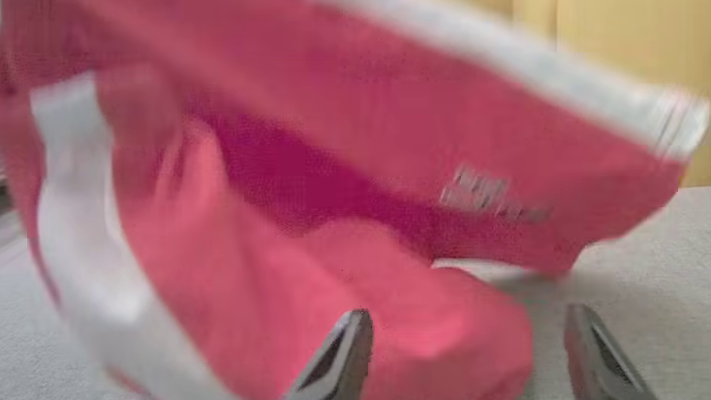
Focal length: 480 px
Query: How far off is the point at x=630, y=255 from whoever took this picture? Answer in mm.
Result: 299 millimeters.
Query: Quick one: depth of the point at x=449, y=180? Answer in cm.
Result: 21.7 centimeters.
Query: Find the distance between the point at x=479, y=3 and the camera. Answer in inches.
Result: 102.6 inches.
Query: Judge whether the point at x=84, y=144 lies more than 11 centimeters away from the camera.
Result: Yes.
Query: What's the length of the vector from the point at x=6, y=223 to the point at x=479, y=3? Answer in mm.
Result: 2374 millimeters.
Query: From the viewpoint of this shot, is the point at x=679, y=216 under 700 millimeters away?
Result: Yes.
